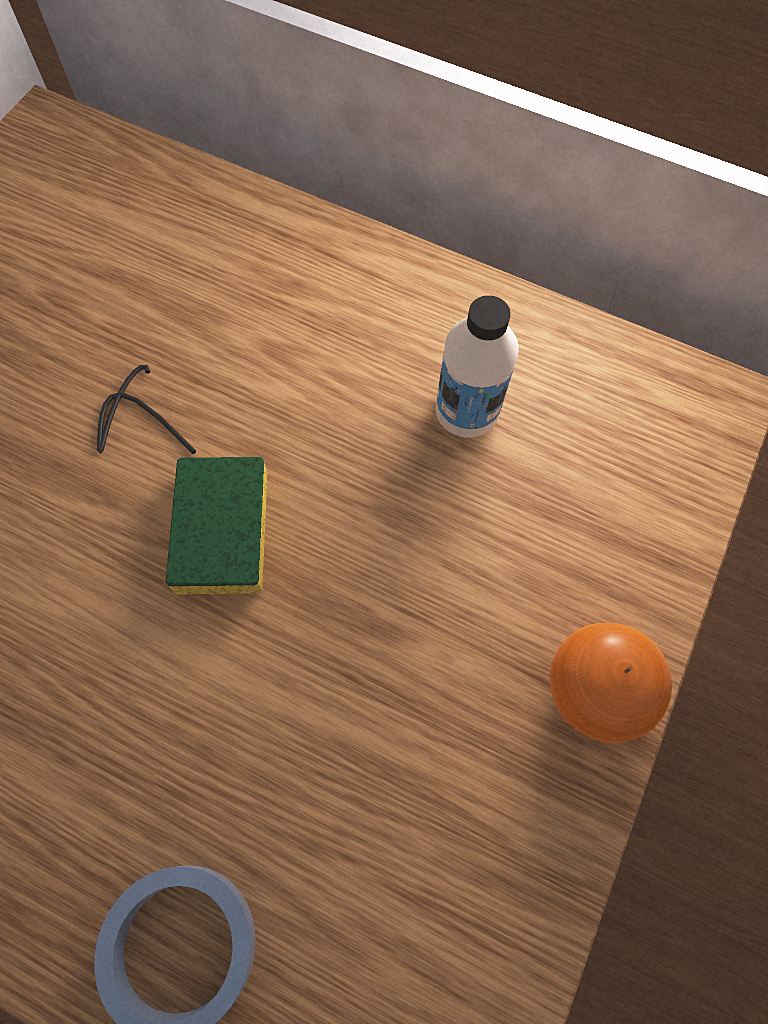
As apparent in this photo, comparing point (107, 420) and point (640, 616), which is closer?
point (640, 616)

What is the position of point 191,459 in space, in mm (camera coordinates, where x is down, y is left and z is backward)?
(-42, 156, -623)

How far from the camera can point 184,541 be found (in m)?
0.596

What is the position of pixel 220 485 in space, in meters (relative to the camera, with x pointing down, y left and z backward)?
(-0.021, 0.131, -0.614)

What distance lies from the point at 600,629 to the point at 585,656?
26 millimetres

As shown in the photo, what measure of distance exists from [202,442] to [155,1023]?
0.419 m

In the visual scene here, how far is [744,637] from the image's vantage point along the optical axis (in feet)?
4.746

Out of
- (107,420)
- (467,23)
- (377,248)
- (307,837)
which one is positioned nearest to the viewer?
(307,837)

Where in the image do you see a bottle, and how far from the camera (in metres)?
(476,368), 0.575 metres

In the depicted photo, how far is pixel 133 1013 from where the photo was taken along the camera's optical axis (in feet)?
1.571

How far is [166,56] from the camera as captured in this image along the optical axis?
2.579 ft

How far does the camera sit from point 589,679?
51.7 cm

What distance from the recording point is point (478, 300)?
556mm

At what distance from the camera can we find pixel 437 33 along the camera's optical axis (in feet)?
6.810

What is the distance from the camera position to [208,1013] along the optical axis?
479 millimetres

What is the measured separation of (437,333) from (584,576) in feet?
0.850

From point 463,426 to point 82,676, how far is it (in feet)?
1.185

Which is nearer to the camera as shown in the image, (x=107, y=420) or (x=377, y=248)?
(x=107, y=420)
